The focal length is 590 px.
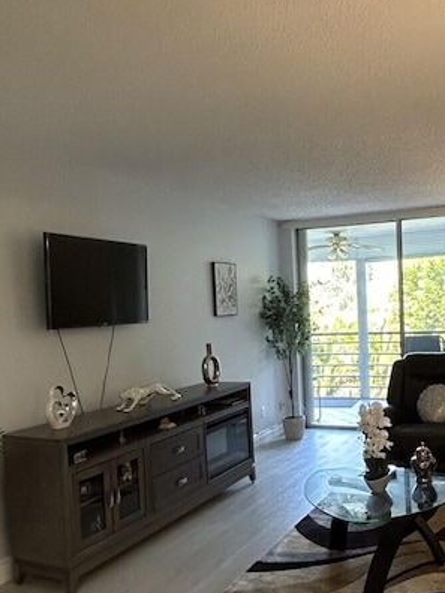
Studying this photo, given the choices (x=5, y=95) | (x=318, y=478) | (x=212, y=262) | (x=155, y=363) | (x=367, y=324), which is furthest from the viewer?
(x=367, y=324)

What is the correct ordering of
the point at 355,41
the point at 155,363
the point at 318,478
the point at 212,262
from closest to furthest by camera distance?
the point at 355,41 < the point at 318,478 < the point at 155,363 < the point at 212,262

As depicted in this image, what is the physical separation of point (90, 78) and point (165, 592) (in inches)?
94.1

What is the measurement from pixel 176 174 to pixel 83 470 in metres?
2.08

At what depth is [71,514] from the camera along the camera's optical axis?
9.95ft

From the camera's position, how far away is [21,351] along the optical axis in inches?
138

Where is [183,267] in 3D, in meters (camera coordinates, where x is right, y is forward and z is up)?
(-0.29, 4.93, 0.21)

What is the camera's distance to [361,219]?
619cm

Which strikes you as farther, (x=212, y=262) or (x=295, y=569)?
(x=212, y=262)

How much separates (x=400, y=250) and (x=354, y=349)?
1.24 meters

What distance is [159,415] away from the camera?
12.2ft

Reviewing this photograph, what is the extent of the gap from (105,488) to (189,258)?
225 centimetres

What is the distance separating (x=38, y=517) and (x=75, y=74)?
84.3 inches

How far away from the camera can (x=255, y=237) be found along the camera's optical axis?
20.0 ft

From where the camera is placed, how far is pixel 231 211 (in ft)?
18.6

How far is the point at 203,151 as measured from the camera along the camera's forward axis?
11.8ft

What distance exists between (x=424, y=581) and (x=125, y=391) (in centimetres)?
225

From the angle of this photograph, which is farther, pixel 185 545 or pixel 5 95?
pixel 185 545

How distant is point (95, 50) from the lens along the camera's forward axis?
7.24 feet

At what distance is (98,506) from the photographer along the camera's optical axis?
322 cm

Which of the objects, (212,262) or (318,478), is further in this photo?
(212,262)

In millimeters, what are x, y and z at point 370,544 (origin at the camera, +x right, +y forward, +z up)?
(860, 3183, -1444)

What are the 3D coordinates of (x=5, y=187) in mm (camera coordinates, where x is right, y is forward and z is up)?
(-1157, 3498, 569)
